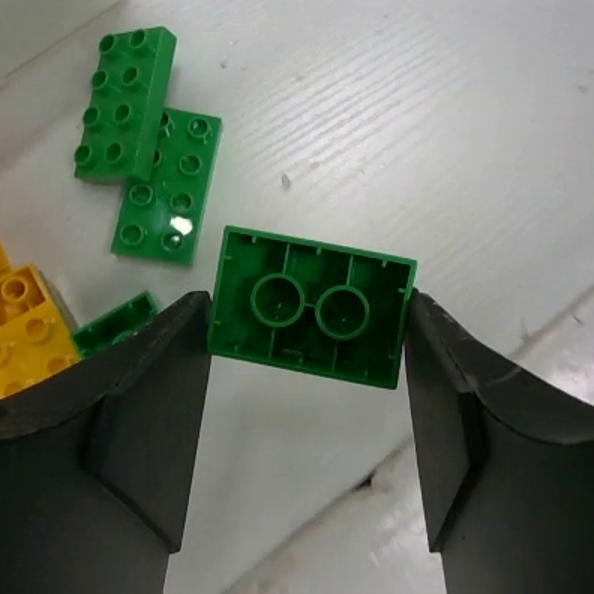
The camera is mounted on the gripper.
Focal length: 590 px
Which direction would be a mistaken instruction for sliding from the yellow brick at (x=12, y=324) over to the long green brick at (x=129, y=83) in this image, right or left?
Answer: Left.
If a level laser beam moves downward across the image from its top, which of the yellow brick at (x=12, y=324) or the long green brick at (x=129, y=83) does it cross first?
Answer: The long green brick.
